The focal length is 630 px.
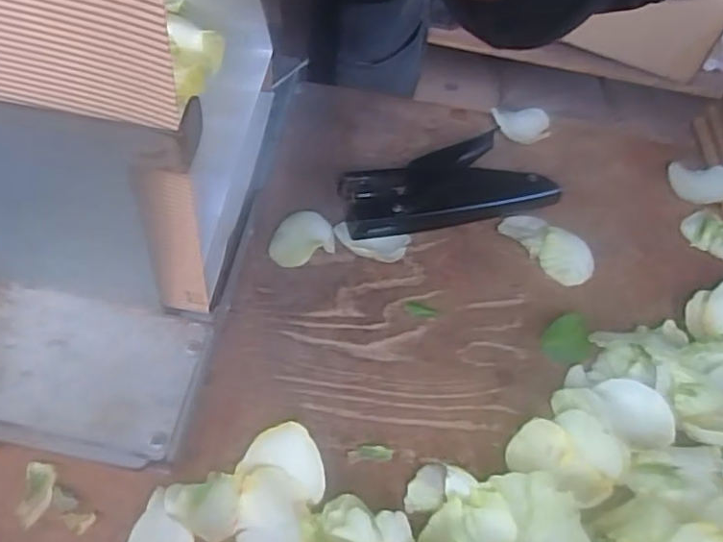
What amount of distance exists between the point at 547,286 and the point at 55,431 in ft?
1.053

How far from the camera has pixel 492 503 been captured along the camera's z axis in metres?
0.346

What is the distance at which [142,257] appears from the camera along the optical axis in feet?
1.038

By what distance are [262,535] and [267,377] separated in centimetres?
8.9

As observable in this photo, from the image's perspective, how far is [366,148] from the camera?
19.71 inches

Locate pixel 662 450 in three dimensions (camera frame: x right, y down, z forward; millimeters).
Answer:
(157, 93, 362)

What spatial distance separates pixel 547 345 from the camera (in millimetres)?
418

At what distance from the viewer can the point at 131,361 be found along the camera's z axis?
13.69 inches

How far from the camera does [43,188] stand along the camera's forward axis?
28.9 centimetres

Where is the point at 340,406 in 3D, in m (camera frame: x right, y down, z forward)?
(-0.014, 0.078, 0.380)

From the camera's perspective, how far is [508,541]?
0.344 metres

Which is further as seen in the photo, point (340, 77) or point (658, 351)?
point (340, 77)

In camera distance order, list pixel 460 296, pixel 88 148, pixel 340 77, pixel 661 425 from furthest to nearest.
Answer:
1. pixel 340 77
2. pixel 460 296
3. pixel 661 425
4. pixel 88 148

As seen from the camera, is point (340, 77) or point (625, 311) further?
point (340, 77)

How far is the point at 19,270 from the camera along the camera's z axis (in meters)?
0.354

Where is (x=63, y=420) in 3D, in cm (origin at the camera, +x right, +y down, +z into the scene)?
(-15.6, 7.8, 32.4)

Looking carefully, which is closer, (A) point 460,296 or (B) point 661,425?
(B) point 661,425

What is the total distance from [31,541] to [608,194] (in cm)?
45.2

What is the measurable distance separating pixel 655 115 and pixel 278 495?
1.642m

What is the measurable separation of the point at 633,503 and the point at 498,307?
0.445 feet

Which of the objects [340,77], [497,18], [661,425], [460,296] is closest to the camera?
[497,18]

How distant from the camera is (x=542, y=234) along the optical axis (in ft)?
1.494

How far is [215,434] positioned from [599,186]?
34.9cm
